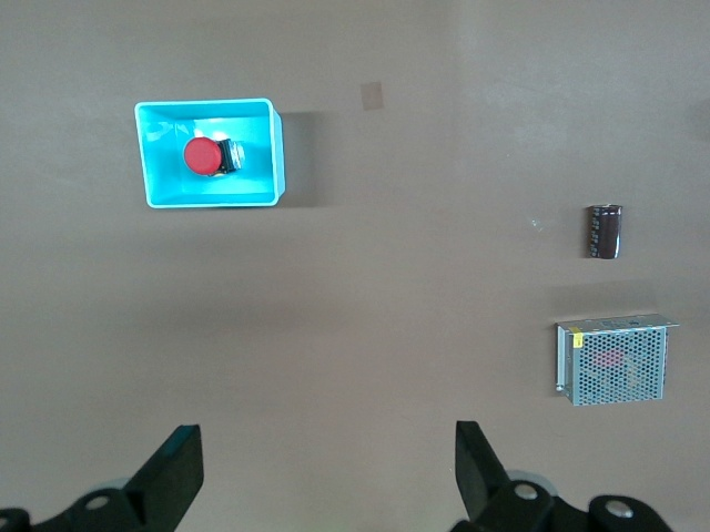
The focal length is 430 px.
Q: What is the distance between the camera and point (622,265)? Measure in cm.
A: 52.6 centimetres.
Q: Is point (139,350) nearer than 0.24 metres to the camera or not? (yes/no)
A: No.
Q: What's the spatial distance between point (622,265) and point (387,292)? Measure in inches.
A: 11.5 inches.
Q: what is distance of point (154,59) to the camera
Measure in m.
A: 0.492 metres.
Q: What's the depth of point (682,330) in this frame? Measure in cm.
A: 54.3 centimetres.
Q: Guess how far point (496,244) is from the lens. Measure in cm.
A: 52.6 centimetres.
